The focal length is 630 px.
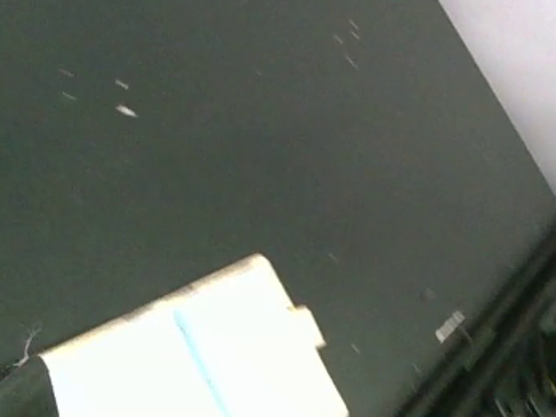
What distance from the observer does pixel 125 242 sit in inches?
12.68

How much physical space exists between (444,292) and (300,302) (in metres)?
0.153

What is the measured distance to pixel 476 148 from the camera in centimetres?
62.2

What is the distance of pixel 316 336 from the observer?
0.369 meters

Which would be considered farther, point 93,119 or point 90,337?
point 93,119

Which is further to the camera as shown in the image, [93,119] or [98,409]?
[93,119]

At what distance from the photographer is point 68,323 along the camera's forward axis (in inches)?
11.32

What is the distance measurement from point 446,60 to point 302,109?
277mm

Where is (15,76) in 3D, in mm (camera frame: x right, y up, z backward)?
(-129, 66, -322)

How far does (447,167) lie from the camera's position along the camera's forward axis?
56.7cm

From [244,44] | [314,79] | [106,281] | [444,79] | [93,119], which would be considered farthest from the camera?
[444,79]

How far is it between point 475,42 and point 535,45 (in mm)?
78

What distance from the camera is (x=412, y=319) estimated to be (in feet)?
1.455

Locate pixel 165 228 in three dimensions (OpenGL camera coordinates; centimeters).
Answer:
(-5.8, -1.0, -34.1)

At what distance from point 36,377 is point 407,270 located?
391mm

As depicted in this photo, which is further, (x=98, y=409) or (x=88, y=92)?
(x=88, y=92)

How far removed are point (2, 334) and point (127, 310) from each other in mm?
57

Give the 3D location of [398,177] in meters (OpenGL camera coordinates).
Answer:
(0.098, 0.025, -0.506)

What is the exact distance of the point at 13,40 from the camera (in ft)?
1.080

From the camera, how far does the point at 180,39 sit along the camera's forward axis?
41.0 centimetres

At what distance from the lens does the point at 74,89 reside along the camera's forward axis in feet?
1.117

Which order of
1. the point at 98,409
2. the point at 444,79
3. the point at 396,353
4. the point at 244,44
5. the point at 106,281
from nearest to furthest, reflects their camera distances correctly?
the point at 98,409 < the point at 106,281 < the point at 396,353 < the point at 244,44 < the point at 444,79

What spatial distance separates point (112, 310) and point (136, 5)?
197 millimetres
